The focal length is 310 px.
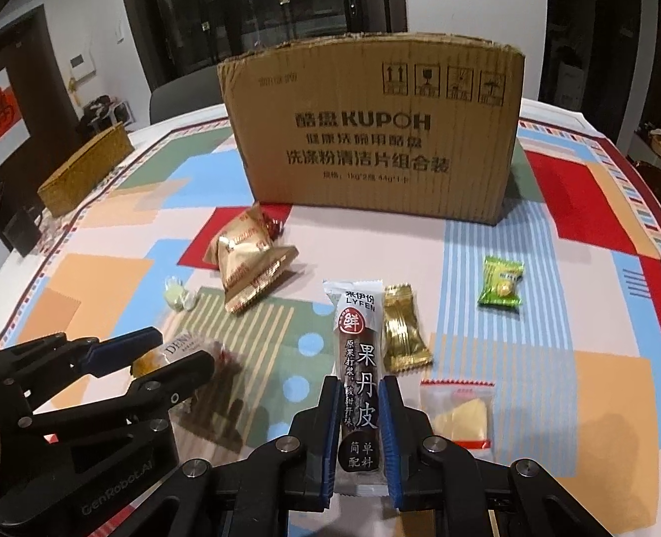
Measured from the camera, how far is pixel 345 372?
123mm

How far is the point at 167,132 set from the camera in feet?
2.25

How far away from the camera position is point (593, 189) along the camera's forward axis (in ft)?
0.87

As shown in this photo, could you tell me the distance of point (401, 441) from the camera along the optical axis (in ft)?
0.23

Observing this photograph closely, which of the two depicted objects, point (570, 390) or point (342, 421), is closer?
point (342, 421)

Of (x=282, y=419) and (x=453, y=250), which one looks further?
(x=453, y=250)

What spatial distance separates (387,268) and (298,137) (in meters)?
0.13

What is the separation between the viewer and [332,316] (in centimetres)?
20.7

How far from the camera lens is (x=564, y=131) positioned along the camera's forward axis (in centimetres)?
38.7

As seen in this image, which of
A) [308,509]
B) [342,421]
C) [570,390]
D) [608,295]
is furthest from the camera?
[608,295]

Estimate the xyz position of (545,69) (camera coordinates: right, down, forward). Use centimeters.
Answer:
(208.7, -214.2, 208.7)

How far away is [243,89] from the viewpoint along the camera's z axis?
214 millimetres

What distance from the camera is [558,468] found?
4.28 inches

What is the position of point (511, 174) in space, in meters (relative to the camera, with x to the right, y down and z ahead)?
(0.202, -0.114, 0.297)

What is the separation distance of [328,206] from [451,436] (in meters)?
0.22

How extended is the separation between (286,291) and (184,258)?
12.7 cm

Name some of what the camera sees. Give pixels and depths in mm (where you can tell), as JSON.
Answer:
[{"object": "woven basket", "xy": [87, 172]}, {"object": "gold sachet", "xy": [405, 330], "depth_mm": 182}, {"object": "table", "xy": [355, 245], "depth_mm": 251}, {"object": "clear cheese packet", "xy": [460, 412]}, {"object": "green candy packet", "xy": [501, 282], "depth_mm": 185}]

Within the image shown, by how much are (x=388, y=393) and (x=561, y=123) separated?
0.61 m
